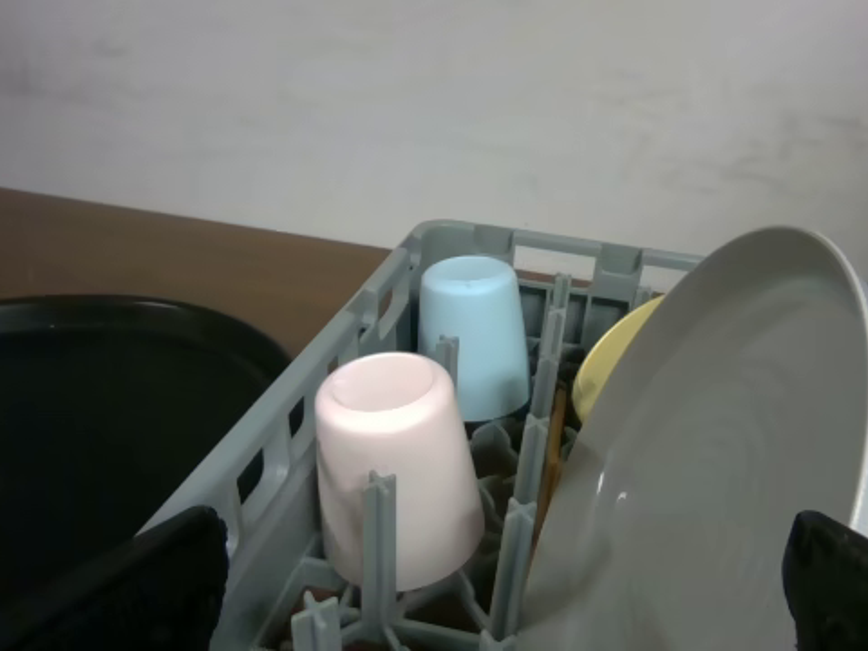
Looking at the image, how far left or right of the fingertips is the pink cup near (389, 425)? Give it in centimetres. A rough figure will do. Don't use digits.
Left four centimetres

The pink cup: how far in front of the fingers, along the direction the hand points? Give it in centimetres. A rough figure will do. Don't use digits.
Twelve centimetres

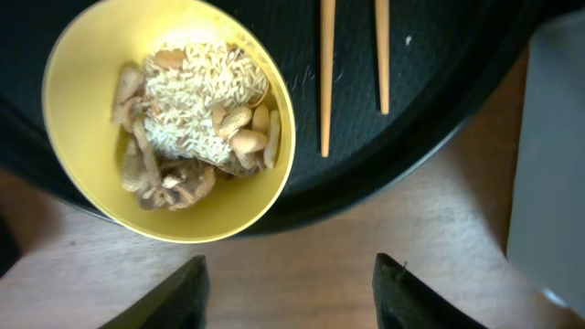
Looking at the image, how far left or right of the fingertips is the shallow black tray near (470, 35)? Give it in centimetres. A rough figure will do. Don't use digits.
Right ten centimetres

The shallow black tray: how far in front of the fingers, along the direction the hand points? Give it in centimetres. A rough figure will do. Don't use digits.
Ten centimetres

